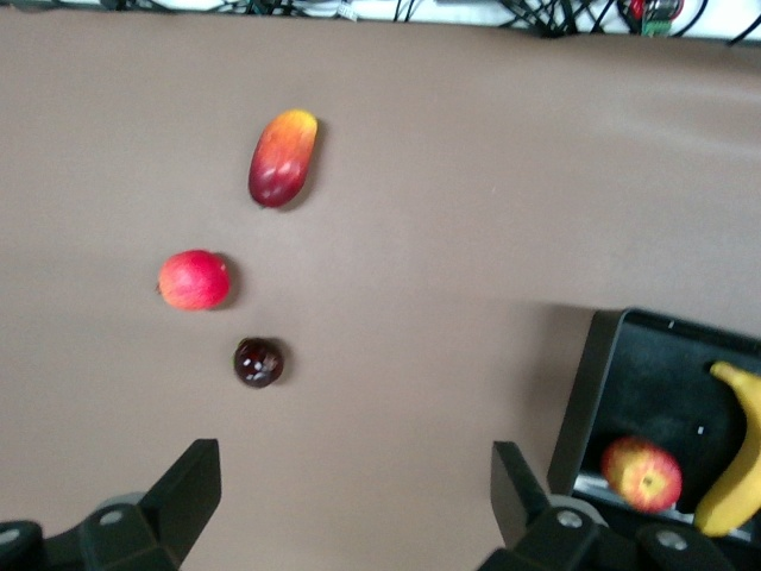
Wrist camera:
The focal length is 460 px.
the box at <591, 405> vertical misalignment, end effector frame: Down by 80 millimeters
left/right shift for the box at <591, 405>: Right by 220 millimeters
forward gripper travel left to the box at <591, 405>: 294 millimeters
